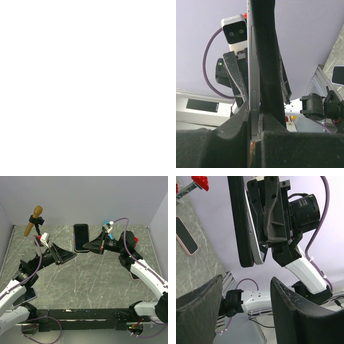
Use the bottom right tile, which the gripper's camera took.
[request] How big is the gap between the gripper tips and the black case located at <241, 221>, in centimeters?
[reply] about 5.6 centimeters
